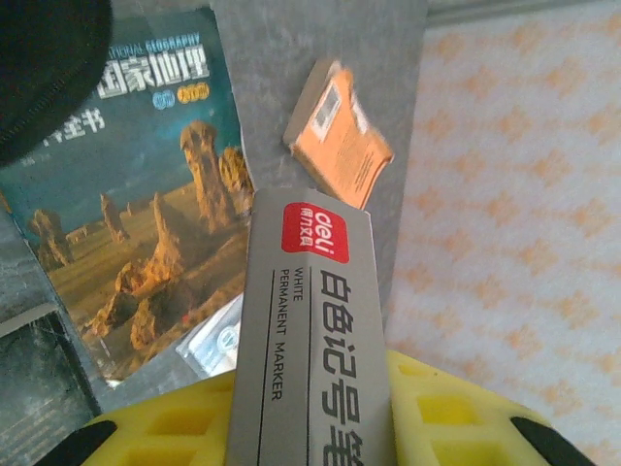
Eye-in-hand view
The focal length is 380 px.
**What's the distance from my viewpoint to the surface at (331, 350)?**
~0.066m.

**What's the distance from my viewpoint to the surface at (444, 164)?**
~0.687m.

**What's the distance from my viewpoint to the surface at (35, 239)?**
~0.209m.

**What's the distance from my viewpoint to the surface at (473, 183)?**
~0.661m.

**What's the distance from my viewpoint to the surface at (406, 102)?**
~0.638m.

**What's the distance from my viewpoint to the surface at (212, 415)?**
~0.068m.

